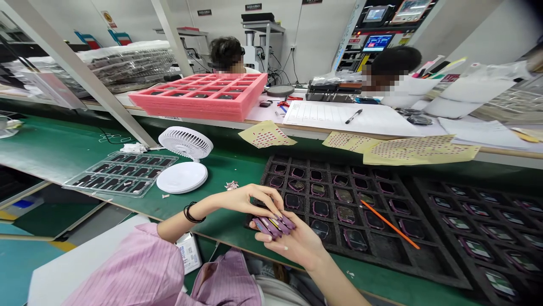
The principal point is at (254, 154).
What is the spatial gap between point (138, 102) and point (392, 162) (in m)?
0.73

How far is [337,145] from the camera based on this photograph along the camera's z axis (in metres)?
0.37

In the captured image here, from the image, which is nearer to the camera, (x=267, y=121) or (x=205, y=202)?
(x=205, y=202)

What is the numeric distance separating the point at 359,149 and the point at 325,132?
12.0 centimetres

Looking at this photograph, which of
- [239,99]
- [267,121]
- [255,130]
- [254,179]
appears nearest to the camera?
[239,99]

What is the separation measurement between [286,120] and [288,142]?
0.10m

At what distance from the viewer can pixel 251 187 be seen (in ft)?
0.83

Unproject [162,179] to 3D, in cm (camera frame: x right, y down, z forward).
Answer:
(-31.4, 11.5, 46.0)

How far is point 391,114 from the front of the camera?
38.2 cm

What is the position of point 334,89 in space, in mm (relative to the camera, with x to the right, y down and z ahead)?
(273, -289, 458)

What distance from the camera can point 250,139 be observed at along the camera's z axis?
17.87 inches

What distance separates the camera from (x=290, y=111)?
1.353 feet

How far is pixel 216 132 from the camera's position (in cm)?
103.0

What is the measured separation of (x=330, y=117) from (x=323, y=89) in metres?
0.19

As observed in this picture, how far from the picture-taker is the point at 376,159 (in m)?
0.38

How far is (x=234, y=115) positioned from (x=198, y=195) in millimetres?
349

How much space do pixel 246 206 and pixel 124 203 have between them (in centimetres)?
44.3

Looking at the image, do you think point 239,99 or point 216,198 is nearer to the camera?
point 216,198

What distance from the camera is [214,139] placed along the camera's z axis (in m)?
1.09

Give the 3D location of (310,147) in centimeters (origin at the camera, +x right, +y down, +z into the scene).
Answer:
(23.3, -3.6, 56.0)

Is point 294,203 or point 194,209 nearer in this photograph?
point 194,209

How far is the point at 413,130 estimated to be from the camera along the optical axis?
31.2 centimetres

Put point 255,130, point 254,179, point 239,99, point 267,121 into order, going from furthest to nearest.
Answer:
1. point 254,179
2. point 255,130
3. point 267,121
4. point 239,99
